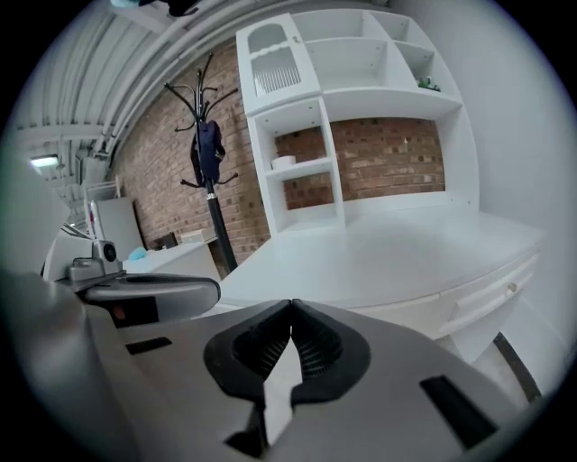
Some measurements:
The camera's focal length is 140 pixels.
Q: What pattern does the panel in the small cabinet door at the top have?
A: Thin parallel ridges or stripes.
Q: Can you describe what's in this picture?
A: A gripper faces a white desk with a shelving hutch, with a dark coat stand to the left and a brick wall behind.
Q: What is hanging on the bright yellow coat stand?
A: The coat stand is black; a dark garment hangs on it.
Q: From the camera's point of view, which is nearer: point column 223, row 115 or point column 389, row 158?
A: point column 389, row 158
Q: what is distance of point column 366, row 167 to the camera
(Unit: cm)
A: 67.4
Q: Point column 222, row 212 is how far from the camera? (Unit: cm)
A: 96.7
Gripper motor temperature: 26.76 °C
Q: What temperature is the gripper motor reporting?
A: The gripper motor is reporting 26.76 °C.
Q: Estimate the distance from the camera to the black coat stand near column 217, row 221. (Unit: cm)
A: 60.2
